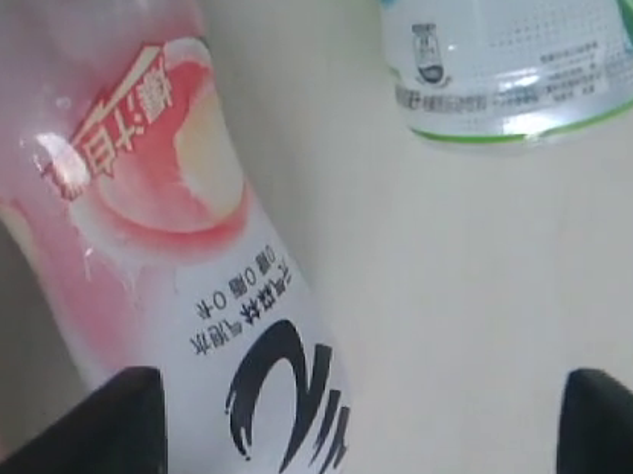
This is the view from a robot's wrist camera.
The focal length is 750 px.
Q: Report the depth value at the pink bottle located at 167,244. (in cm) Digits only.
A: 16.8
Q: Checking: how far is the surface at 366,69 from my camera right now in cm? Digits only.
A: 22.9
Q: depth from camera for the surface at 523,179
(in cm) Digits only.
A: 25.6
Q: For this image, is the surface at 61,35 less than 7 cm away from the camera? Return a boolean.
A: False
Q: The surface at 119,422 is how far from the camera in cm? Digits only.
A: 10.0
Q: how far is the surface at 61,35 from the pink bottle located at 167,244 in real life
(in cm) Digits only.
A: 4.8
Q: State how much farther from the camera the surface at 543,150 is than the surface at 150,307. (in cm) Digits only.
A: 8.2
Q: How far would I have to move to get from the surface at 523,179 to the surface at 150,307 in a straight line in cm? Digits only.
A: 14.2
